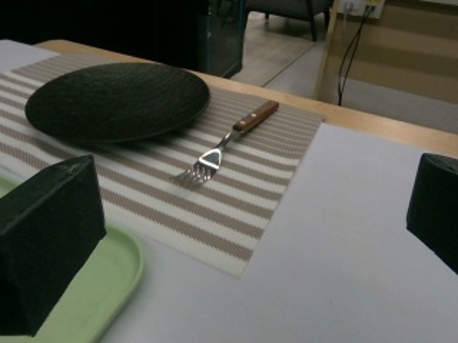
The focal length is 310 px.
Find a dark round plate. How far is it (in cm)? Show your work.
Pixel: (118, 102)
Endpoints: (27, 102), (208, 102)
Apparent size = 208 - 27 = 181 px
True size: about 20.3 cm
Distance from the camera = focal length * true size / apparent size = 310 * 20.3 / 181 = 34.8 cm
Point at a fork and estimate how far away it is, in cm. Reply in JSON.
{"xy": [202, 169], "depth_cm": 30.1}
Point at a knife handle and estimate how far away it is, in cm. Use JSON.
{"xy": [259, 115], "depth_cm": 36.6}
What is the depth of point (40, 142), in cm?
32.5
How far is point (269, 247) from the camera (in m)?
0.234
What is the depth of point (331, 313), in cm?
19.7
